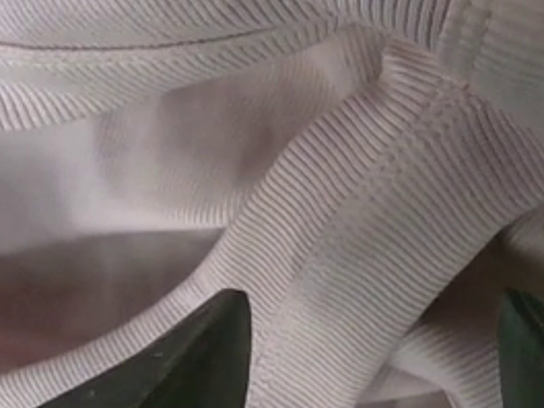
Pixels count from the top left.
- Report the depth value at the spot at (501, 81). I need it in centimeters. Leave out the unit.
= 9.6
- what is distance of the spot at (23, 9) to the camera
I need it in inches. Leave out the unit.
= 4.8
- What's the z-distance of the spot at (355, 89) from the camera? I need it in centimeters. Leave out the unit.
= 15.6
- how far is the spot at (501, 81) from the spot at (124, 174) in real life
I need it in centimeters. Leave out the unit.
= 12.0
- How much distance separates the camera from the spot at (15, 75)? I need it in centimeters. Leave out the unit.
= 13.6
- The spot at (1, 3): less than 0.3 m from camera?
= Yes
